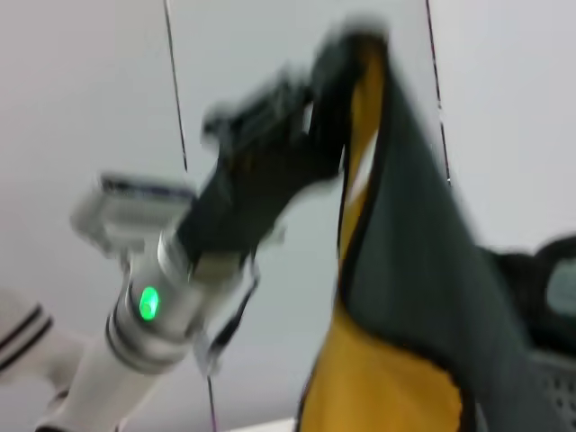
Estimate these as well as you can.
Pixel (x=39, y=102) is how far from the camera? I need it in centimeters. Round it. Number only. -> 70
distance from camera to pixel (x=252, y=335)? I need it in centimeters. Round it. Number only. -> 77
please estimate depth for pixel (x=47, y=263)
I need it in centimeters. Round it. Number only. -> 70
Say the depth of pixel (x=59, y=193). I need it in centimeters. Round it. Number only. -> 70
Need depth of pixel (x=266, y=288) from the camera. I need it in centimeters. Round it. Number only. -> 78
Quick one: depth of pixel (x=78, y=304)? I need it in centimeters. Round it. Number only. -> 71
